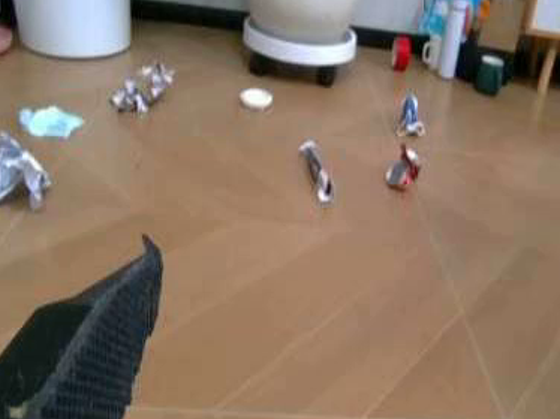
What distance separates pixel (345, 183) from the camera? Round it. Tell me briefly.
114 cm or so.
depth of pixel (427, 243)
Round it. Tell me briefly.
Approximately 97 cm.
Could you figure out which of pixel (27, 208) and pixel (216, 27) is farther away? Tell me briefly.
It's pixel (216, 27).
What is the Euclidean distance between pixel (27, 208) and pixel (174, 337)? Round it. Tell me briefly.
Just about 42 cm.
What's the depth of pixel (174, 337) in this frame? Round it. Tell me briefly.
Somewhere near 73 cm.
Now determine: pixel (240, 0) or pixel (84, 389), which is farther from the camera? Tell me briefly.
Pixel (240, 0), by depth.
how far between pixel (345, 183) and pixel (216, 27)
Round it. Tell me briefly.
That's roughly 114 cm.
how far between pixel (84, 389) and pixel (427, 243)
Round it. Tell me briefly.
roughly 96 cm
